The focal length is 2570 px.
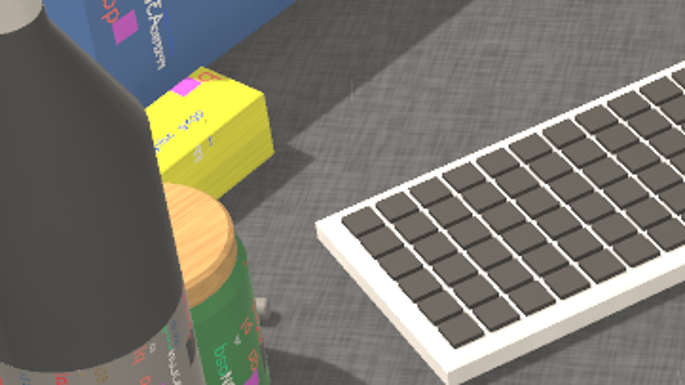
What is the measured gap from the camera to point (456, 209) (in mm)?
1249

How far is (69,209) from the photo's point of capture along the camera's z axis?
938mm

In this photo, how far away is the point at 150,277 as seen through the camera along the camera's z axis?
98.2 centimetres

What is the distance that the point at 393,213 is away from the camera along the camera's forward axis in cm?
125.2

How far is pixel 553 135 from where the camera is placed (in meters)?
1.28

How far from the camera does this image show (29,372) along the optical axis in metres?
0.99

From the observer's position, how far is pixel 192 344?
1030mm

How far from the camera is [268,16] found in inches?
55.74

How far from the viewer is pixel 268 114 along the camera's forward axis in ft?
4.44
